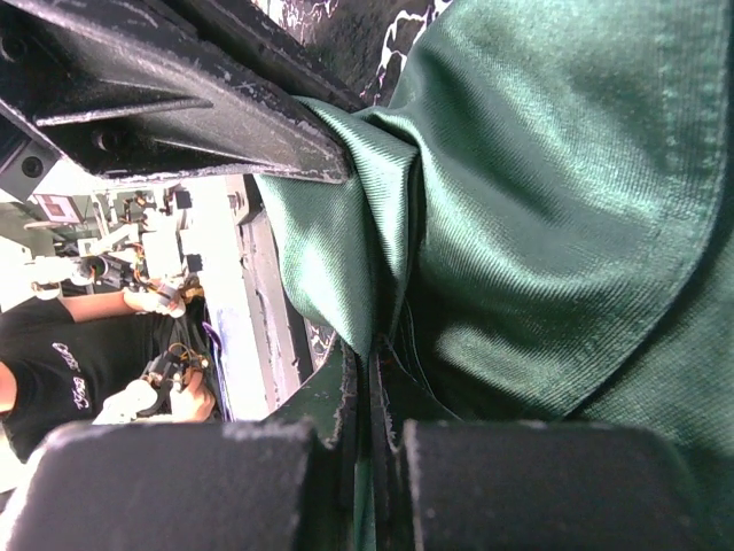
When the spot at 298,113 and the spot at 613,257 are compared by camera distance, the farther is the spot at 298,113.
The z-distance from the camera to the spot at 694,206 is 66 mm.
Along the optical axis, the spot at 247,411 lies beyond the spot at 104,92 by 464 mm.
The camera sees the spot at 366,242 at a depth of 109 mm.
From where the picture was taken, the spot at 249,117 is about 96 mm away.
